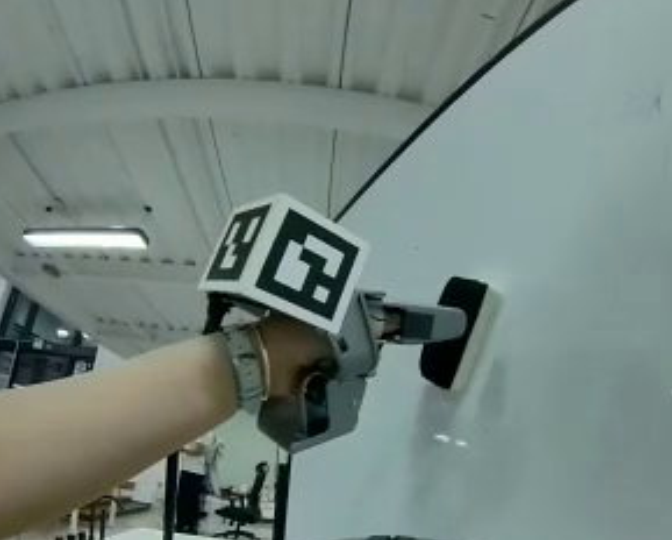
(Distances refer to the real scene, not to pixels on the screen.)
Euclidean point (133,166)–point (415,389): 256.9 cm
point (668,345) z-depth: 16.1 cm
spatial distance point (510,150) to point (175,196): 259.5 cm
point (459,94) → point (668,345) length: 47.9 cm
estimated depth of point (459,94): 52.3 cm
point (510,150) depth estimate: 38.0 cm
